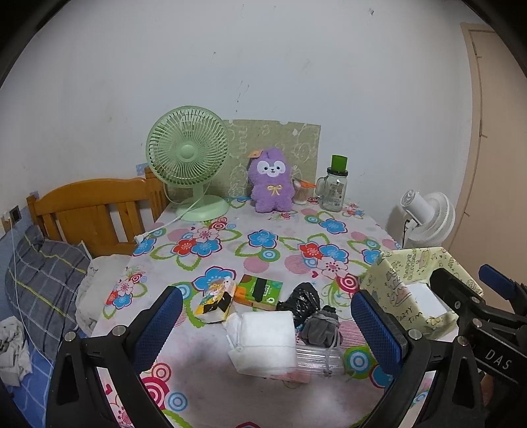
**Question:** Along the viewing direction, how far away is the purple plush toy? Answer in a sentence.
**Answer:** The purple plush toy lies at roughly 621 millimeters from the camera.

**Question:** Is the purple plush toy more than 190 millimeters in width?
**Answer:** No.

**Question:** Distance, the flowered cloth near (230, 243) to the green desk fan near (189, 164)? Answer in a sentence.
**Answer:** The Euclidean distance from the flowered cloth to the green desk fan measures 221 millimeters.

